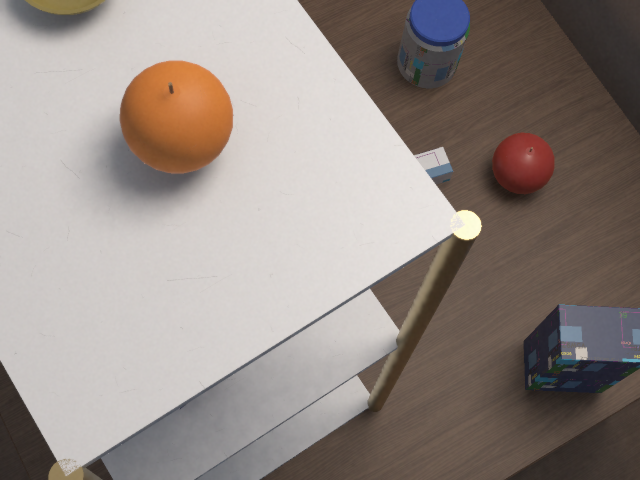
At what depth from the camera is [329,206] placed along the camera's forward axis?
653mm

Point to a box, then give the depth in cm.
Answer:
(582, 349), 110.5 cm

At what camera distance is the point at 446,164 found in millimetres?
1329

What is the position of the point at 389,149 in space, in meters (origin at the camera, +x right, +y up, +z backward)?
(0.047, 0.061, -0.669)

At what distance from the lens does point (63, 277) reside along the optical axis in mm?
628

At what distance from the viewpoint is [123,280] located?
62.9cm

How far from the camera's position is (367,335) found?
3.099 feet

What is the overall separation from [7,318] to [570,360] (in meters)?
0.685

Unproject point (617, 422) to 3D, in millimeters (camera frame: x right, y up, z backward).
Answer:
(647, -397, -2147)

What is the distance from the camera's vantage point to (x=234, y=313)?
2.050 ft

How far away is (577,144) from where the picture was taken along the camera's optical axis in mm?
1383

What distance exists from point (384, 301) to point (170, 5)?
669 millimetres

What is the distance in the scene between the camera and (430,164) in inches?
52.28

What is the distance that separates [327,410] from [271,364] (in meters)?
0.319

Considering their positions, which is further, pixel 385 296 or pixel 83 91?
pixel 385 296

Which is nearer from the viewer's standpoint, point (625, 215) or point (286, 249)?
point (286, 249)

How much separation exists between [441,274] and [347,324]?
0.791ft

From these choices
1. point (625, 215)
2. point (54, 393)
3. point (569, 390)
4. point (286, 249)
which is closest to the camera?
point (54, 393)
